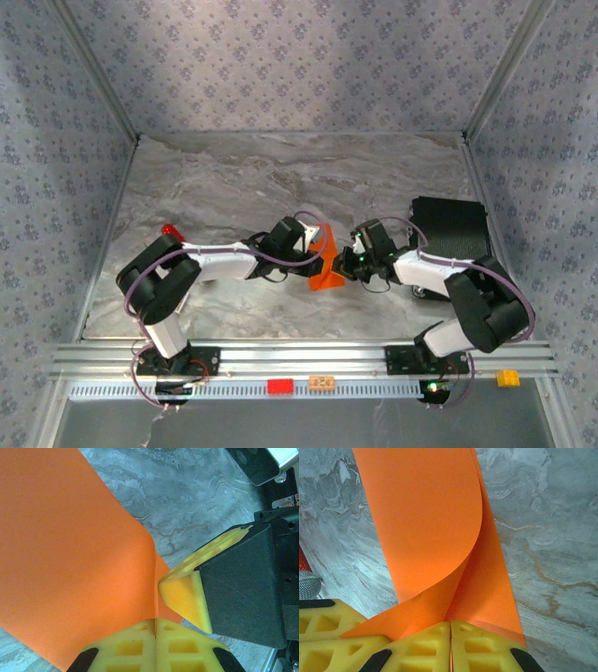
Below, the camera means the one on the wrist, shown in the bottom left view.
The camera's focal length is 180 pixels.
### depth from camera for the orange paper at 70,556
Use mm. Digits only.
109

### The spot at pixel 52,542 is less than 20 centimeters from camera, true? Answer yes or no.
yes

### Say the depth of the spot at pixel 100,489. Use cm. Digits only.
12.4

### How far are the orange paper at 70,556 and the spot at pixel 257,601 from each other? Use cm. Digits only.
10.3

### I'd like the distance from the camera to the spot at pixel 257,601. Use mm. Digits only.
85

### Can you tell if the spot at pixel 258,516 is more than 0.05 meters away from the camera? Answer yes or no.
yes

